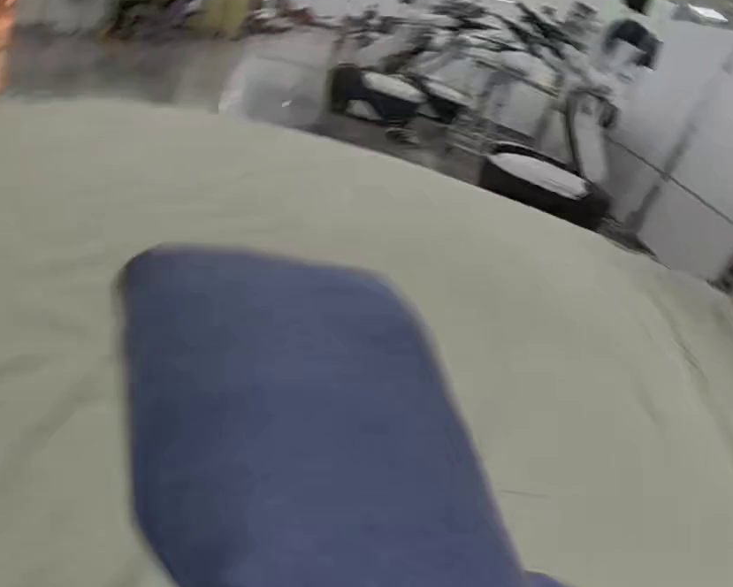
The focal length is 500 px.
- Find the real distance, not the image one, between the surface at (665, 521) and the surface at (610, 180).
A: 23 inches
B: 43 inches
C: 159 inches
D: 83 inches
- C: 159 inches
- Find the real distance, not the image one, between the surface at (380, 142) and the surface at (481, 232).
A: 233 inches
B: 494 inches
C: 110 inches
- C: 110 inches
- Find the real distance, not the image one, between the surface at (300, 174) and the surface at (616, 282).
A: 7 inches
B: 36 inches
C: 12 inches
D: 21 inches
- D: 21 inches
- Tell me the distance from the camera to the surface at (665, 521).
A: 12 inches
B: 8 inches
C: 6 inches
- A: 12 inches
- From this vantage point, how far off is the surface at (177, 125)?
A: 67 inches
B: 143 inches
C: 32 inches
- C: 32 inches
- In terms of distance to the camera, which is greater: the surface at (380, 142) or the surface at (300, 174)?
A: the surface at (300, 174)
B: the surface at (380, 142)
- B: the surface at (380, 142)
